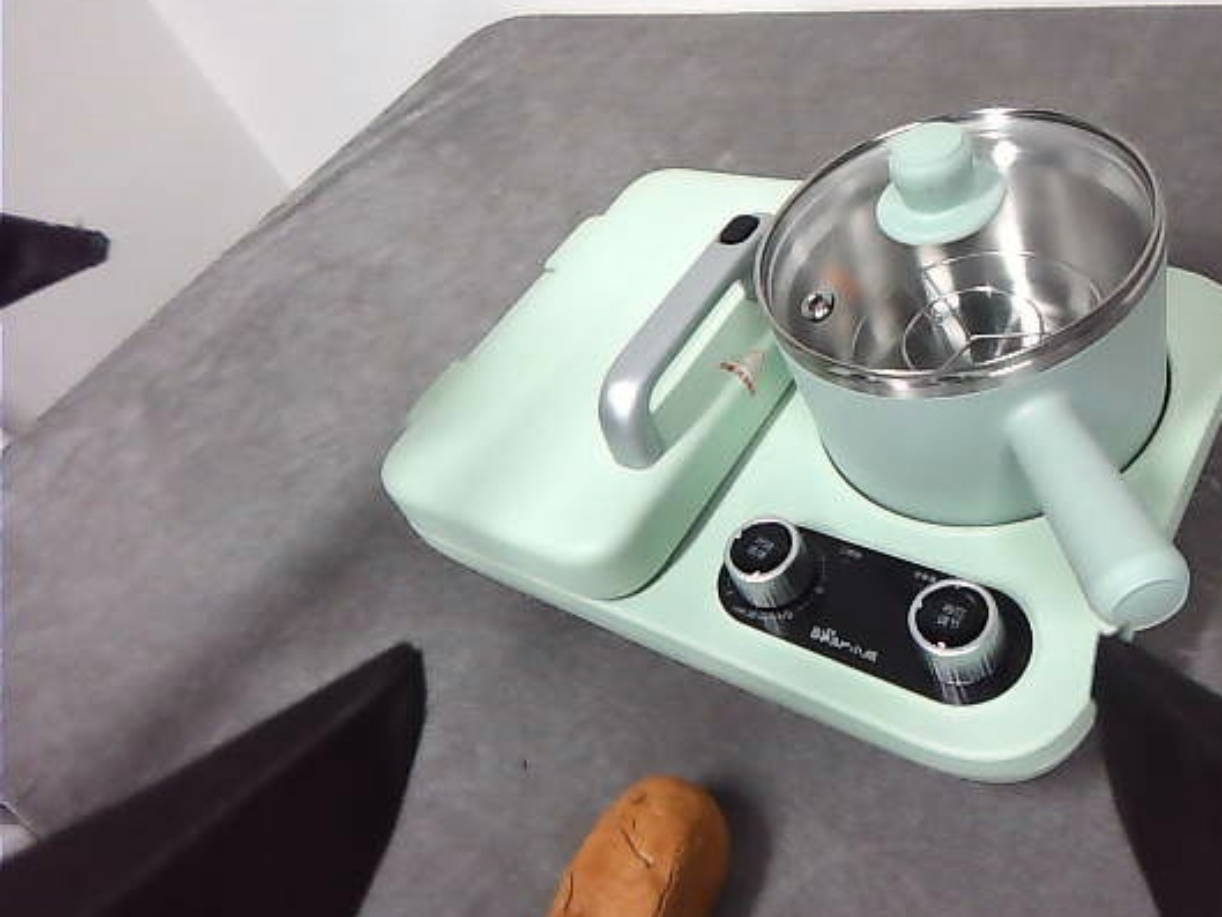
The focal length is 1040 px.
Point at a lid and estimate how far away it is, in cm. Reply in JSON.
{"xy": [966, 248], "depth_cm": 41.3}
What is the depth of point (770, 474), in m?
0.473
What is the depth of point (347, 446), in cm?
67.4
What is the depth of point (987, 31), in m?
0.769
